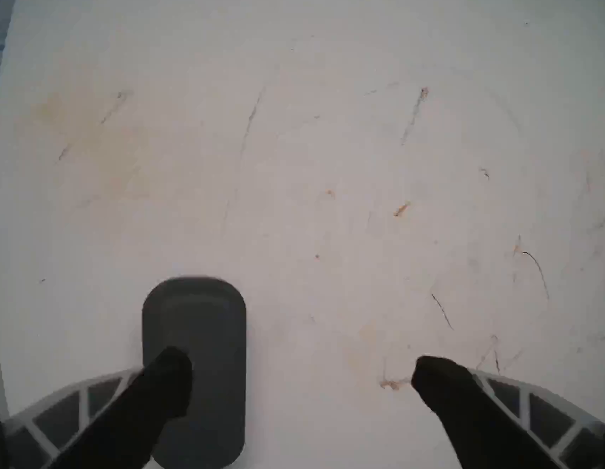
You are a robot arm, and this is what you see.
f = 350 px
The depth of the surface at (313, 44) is 9 in.
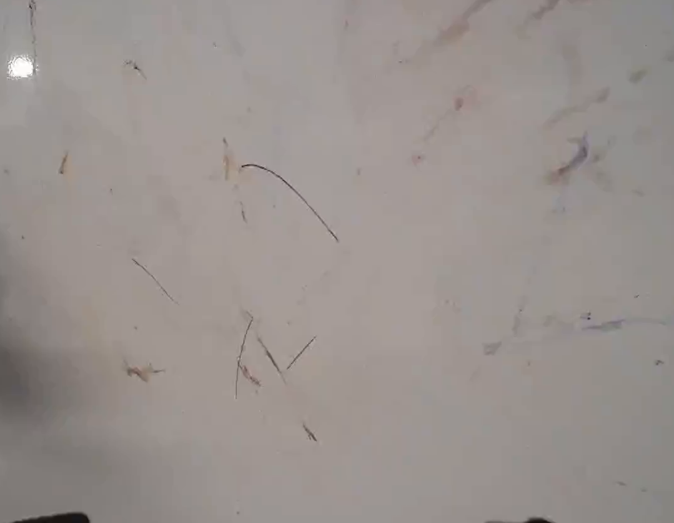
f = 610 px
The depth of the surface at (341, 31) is 10 in.
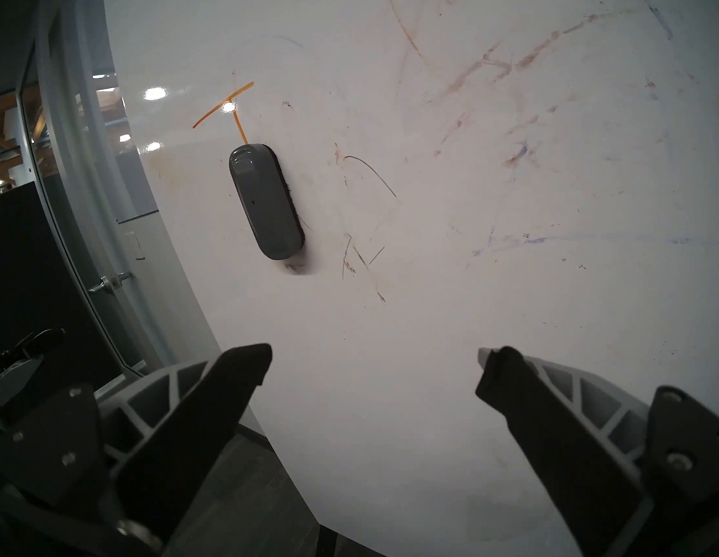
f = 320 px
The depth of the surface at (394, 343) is 14 in.
